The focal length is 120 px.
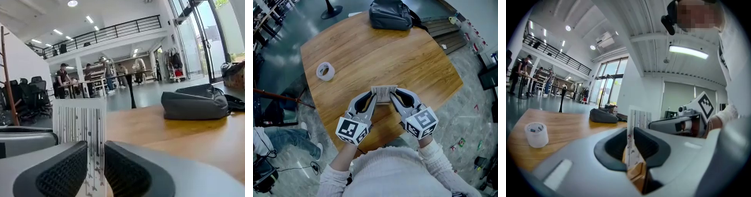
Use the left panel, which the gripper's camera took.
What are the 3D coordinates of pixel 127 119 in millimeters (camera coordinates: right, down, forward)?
(29, 122, 719)

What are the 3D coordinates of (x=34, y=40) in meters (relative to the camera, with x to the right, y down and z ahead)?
(-4.542, -3.001, 4.696)

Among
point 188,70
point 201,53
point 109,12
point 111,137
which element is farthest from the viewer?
point 109,12

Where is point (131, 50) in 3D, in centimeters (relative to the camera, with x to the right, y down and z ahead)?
(55.4, -246.4, 592.6)

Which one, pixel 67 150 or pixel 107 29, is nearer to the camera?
pixel 67 150

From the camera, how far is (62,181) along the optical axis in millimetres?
69

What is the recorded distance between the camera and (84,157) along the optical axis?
0.10 meters

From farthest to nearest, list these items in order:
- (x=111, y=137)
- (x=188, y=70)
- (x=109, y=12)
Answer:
(x=109, y=12), (x=188, y=70), (x=111, y=137)

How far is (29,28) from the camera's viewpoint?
4069mm

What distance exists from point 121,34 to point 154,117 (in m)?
5.83

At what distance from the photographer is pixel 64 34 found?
5.05 metres

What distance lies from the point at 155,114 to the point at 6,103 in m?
2.97

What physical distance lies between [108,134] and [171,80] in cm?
528.4

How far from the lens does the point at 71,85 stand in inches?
134.02

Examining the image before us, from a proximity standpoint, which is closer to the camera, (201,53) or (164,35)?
(201,53)

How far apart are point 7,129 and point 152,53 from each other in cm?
672.6

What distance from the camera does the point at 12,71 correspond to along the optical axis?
230.3 centimetres

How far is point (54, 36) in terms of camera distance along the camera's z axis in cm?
496.6

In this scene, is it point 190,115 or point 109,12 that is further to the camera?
point 109,12

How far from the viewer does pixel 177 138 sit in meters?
0.44

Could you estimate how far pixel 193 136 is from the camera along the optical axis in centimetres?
42.1

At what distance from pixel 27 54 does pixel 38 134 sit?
4593 millimetres

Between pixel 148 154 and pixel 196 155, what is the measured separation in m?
0.34
